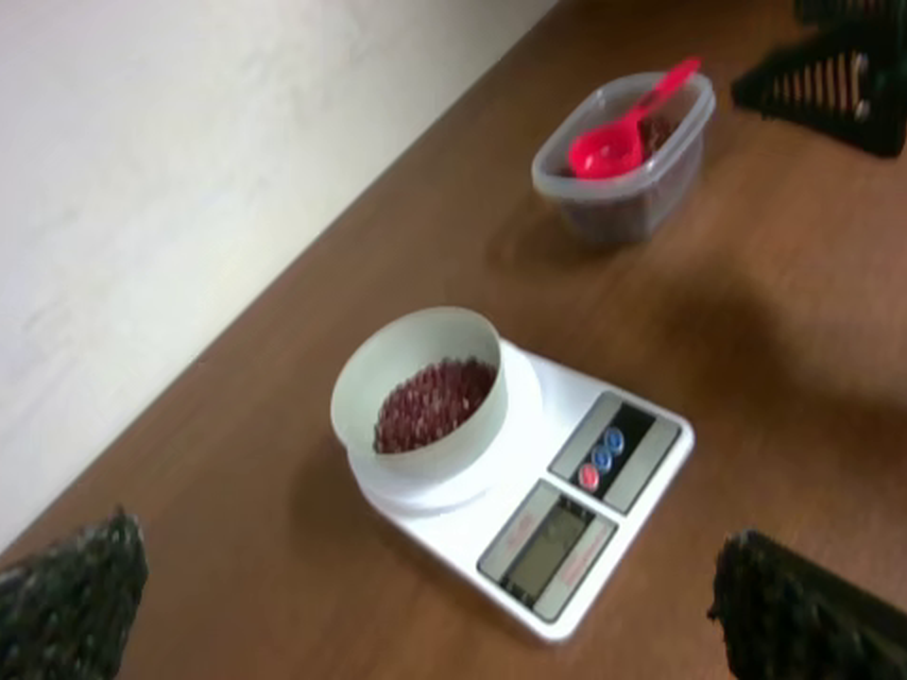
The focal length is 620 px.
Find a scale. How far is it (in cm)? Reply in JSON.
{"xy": [530, 522], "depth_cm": 36.3}
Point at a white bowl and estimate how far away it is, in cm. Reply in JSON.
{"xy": [437, 333], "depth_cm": 43.5}
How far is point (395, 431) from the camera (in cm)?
41.8
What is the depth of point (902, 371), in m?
0.356
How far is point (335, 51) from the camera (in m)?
0.725
